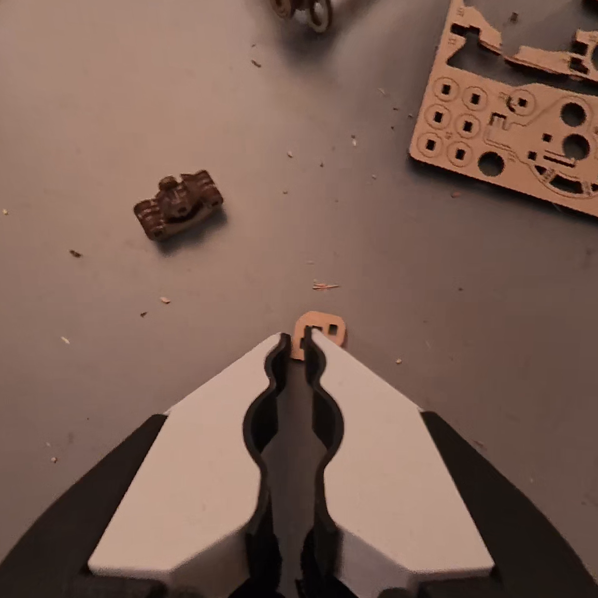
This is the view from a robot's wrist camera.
1. So which is further, the spot at pixel (570, 41) or the spot at pixel (190, 445)?
the spot at pixel (570, 41)
2. The spot at pixel (458, 53) from the spot at pixel (190, 445), distance (mm)?
192 mm
3. what is distance of the spot at pixel (458, 53) to the camera
I need it in mm.
194 mm
4. Guess how far the spot at pixel (414, 173) is from the lens. I need it in mm.
179 mm
5. How far back is the spot at pixel (274, 27) relative to the spot at pixel (410, 584), as seen by the camera (mm)?
141 mm
6. What's the depth of the spot at pixel (480, 178) in this frame (mm)?
173 mm
7. How far is the spot at pixel (410, 584) located from the spot at pixel (274, 27) (mm)?
209 mm
